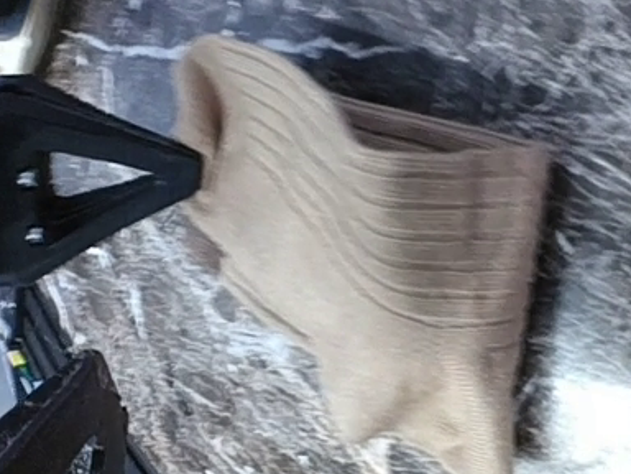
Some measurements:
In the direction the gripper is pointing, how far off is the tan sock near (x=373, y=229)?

Approximately 52 millimeters.

